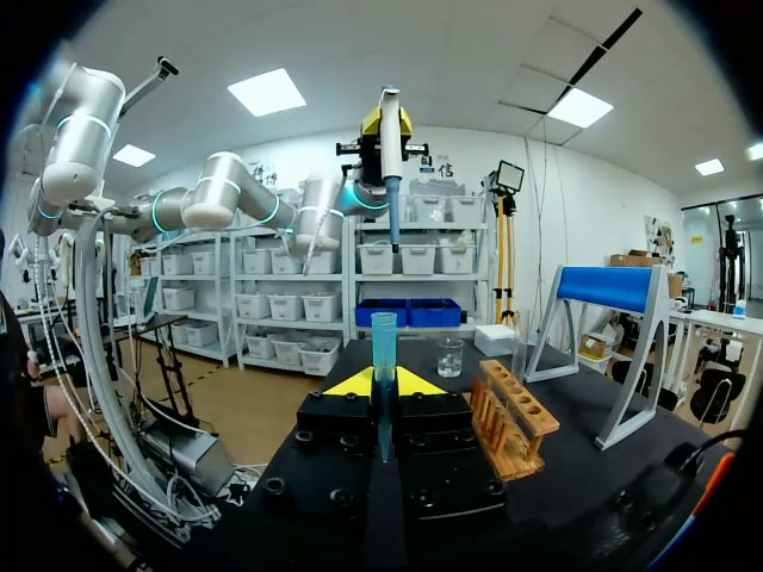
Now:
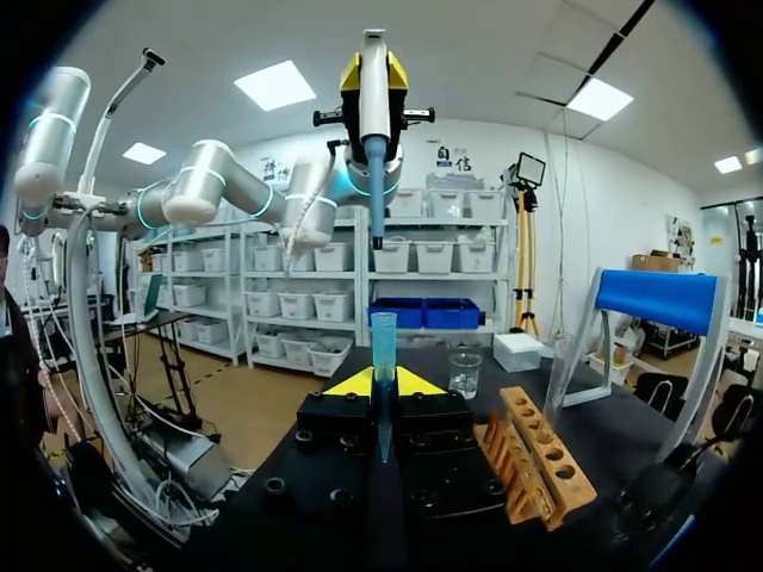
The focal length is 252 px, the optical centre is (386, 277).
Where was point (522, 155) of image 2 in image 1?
[502, 163]
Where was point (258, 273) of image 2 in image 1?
[247, 276]
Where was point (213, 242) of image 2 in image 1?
[203, 246]
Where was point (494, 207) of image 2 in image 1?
[474, 212]
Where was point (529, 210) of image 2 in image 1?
[508, 214]
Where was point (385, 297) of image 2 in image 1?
[371, 298]
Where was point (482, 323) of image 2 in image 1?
[463, 321]
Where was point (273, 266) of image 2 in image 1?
[262, 269]
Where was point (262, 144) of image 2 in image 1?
[250, 149]
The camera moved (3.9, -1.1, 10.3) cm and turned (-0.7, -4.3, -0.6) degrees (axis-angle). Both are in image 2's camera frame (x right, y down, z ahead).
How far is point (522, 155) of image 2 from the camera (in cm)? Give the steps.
Same point in image 1: (502, 163)
Lens distortion: too large to triangulate
Estimated depth ≈ 140.8 cm
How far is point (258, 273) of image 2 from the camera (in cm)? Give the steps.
Same point in image 1: (247, 276)
Lens distortion: too large to triangulate
Estimated depth ≈ 208.0 cm
